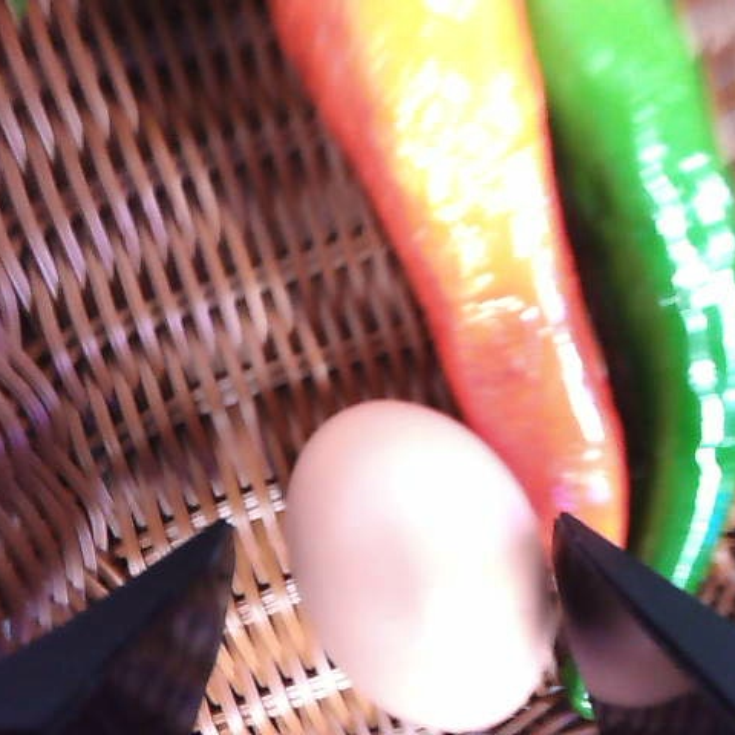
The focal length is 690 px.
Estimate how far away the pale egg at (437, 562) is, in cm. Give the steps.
Real span ≈ 4.2 cm
Endpoints: (301, 594), (538, 540)
Span in pixels = √((538 − 301)² + (594 − 540)²) = 243 px
Distance from the camera = focal length × real span ÷ span in pixels = 690 × 4.2 ÷ 243 = 11.9 cm
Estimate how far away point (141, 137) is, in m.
0.131
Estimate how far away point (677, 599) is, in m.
0.093
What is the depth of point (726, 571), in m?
0.177
